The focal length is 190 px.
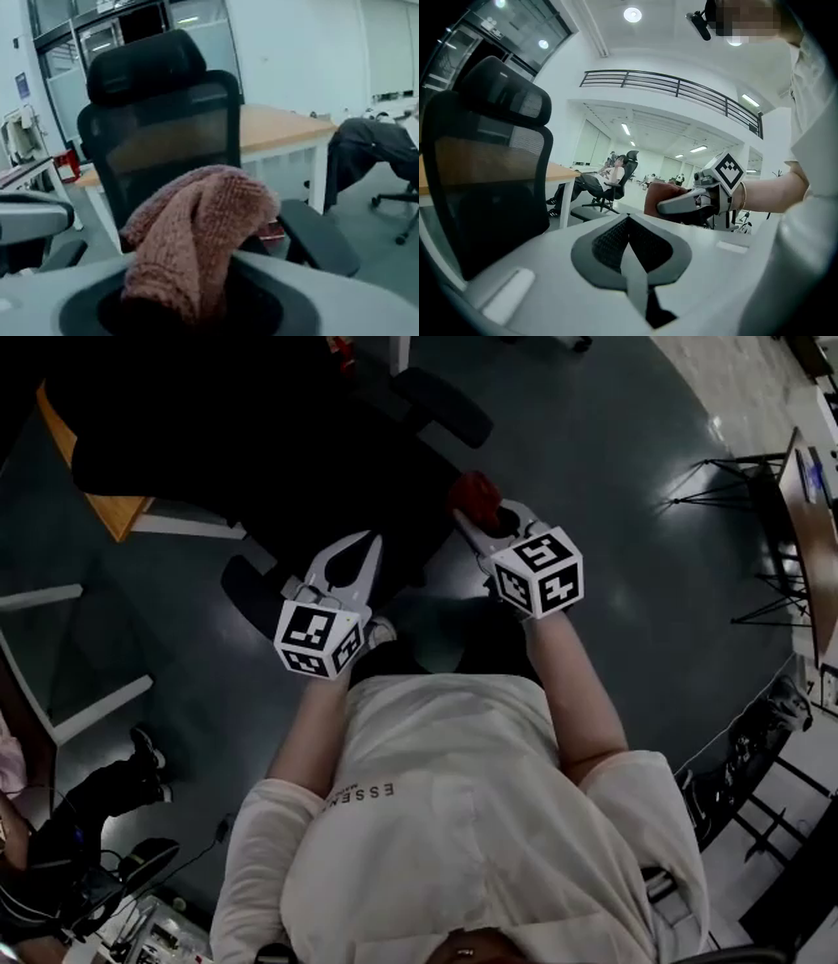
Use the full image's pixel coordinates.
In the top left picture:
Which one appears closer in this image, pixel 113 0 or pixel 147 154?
pixel 147 154

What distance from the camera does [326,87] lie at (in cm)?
270.9

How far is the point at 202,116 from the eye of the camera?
0.54m

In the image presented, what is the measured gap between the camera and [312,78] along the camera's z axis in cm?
265.9

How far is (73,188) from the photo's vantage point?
2.56 metres

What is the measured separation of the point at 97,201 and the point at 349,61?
381.6cm

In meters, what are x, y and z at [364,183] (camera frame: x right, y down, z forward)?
(1.299, 0.148, 1.398)

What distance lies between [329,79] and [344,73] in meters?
0.33

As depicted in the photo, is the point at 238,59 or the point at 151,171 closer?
the point at 151,171

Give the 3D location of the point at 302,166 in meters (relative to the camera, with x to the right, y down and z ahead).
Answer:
(1.006, -0.013, 2.003)

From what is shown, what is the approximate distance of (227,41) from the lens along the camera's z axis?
268.3 centimetres

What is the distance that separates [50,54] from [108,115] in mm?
3725

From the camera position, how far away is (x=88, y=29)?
237.8cm

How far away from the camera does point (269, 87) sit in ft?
8.93

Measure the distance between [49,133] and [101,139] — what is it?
129.39 inches

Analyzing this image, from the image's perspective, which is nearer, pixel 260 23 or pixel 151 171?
pixel 151 171

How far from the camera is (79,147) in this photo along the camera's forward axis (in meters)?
3.27

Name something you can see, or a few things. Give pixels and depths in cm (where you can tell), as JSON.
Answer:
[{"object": "armrest", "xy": [320, 238], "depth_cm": 33.5}, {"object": "cloth", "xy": [200, 220]}]
